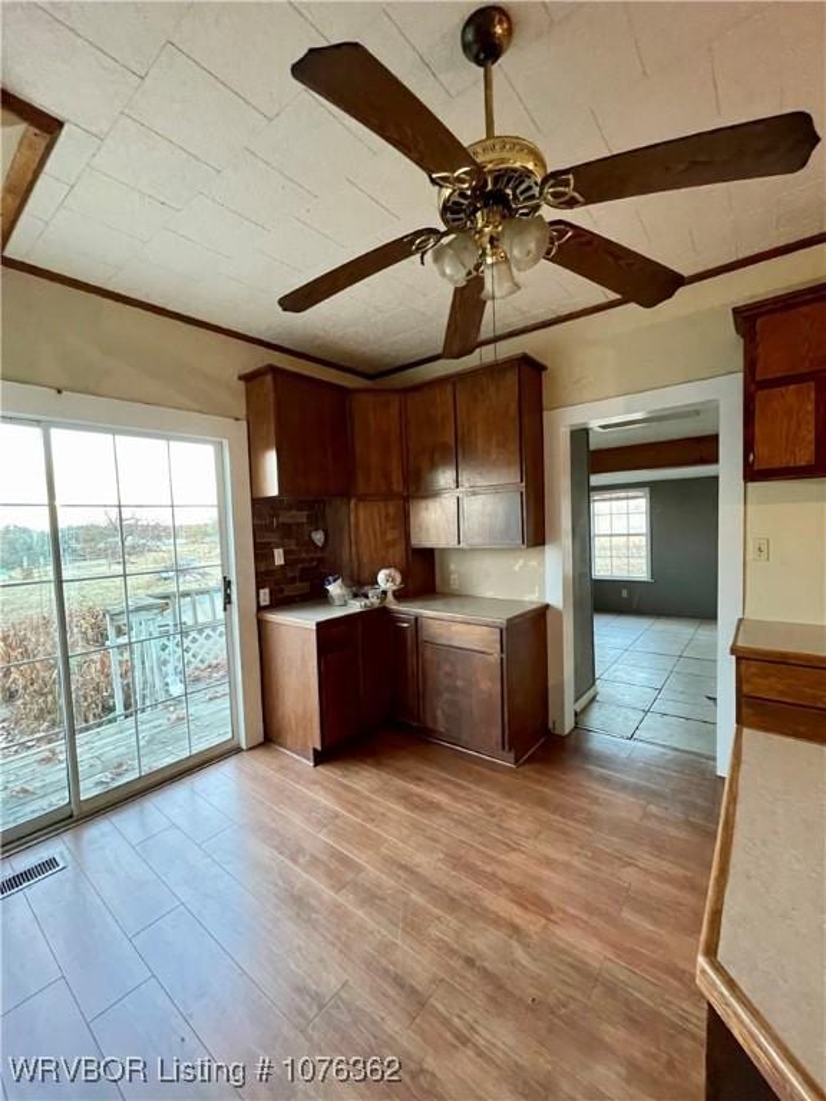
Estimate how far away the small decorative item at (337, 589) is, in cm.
329.9
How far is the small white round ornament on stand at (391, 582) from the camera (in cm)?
328.7
